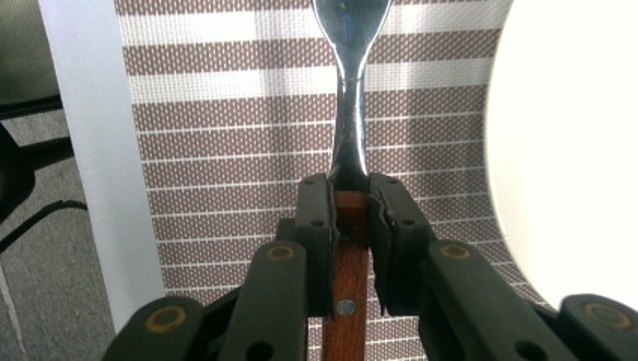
> The fork at (349, 113) — depth?
88 mm
> If I'm looking through this camera, how far away is the striped placemat at (227, 136)?
144 mm
> Looking at this photo, what's the depth of the surface at (414, 220)?
74 mm
> Can you see whether the surface at (471, 263) or the surface at (522, 78) is farther from the camera?
The surface at (522, 78)
> What's the camera depth reading for the surface at (39, 80)?
260 mm
> Measure the surface at (522, 78) to the surface at (471, 263), straight line.
86 mm
> Tell me the distance from the viewpoint to the surface at (372, 113).
145 mm
> Let me know whether the surface at (321, 38) is farther from the camera than 80 mm. Write 1 for yes and 0 for no.
1
